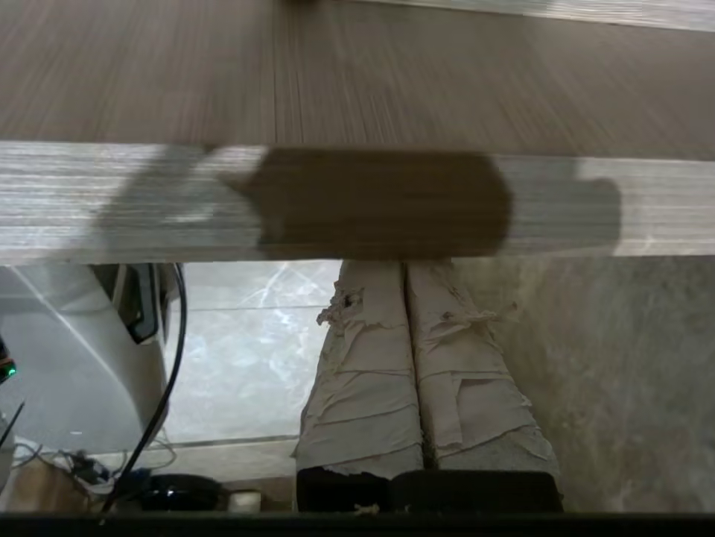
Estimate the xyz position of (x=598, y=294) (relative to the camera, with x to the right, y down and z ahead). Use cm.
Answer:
(23.2, 2.5, 46.1)

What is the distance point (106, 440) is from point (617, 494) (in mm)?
609

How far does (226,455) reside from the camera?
1.503 m

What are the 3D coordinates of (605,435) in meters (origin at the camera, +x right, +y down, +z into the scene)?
(0.235, 0.158, 0.453)

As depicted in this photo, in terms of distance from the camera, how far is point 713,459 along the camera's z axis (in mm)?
340

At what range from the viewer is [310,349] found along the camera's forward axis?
1.070 m

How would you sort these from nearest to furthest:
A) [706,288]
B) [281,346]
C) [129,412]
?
[706,288], [129,412], [281,346]

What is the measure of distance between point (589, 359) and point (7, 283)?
540mm

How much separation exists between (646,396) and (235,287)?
2.163ft

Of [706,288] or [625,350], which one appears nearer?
[706,288]

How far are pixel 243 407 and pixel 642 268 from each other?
1078mm

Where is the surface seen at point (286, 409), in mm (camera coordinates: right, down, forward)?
(-195, 383, 1308)

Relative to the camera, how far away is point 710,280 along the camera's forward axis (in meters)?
0.341

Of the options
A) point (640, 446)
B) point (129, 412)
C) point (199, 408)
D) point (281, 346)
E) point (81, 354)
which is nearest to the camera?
point (640, 446)

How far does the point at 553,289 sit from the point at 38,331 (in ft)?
1.751

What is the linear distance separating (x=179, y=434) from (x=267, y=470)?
0.424 metres

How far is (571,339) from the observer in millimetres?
505

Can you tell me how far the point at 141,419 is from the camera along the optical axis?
0.619 m

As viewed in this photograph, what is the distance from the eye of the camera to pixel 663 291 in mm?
383

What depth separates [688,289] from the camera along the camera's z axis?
14.16 inches

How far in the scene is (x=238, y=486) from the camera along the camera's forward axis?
69.39 inches

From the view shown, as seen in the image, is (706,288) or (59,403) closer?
(706,288)

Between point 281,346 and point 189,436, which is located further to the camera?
point 189,436
